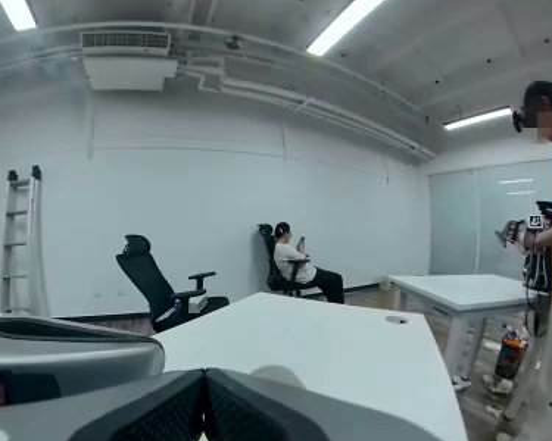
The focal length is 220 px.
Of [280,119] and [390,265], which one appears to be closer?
[280,119]

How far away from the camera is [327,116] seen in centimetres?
319.8

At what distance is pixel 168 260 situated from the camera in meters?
2.22

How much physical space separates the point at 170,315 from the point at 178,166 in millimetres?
1751

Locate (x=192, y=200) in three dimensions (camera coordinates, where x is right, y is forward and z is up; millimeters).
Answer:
(-937, 2428, 248)

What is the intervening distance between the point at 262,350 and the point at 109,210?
2337 mm

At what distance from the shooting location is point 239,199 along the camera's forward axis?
107.54 inches

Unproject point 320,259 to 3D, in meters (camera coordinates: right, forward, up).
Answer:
(0.647, 3.283, -0.548)

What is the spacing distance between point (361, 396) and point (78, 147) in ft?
9.61

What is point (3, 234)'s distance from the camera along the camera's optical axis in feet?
3.77

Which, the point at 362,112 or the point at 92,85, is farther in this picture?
the point at 362,112

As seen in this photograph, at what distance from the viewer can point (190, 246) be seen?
2.37m

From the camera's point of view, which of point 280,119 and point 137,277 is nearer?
point 137,277

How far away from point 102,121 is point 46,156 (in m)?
0.76

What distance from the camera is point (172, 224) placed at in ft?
7.51

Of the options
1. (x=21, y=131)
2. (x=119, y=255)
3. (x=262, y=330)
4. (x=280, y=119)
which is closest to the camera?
(x=262, y=330)

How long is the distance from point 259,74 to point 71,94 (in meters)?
2.32

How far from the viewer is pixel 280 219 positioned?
118.30 inches

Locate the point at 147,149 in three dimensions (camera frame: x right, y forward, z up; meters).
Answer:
(-1.379, 2.219, 0.862)

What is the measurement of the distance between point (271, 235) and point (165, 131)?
1.75m

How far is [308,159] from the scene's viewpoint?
334.6 cm

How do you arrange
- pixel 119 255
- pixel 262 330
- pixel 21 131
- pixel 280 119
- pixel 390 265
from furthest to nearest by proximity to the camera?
pixel 390 265
pixel 280 119
pixel 21 131
pixel 119 255
pixel 262 330

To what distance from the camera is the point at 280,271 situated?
253.2cm
